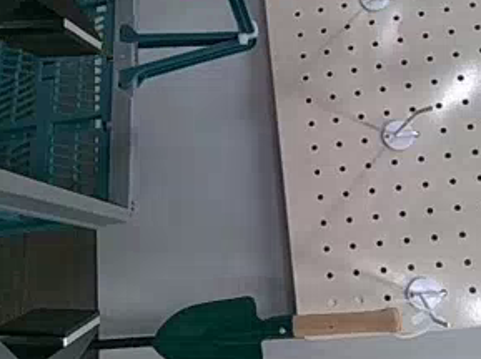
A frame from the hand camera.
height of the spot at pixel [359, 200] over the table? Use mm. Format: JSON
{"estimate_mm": 29}
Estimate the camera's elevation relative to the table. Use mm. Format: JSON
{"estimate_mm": 440}
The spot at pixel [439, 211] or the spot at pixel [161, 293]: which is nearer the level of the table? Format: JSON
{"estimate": "spot at pixel [161, 293]"}
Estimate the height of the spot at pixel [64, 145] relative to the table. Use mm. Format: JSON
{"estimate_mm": 168}
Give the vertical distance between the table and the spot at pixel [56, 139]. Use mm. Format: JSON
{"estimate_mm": 169}
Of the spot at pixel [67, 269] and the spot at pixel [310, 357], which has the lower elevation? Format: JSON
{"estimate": "spot at pixel [310, 357]"}
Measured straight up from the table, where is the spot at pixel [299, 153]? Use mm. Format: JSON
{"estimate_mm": 30}
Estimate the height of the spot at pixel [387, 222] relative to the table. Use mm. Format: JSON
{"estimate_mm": 28}
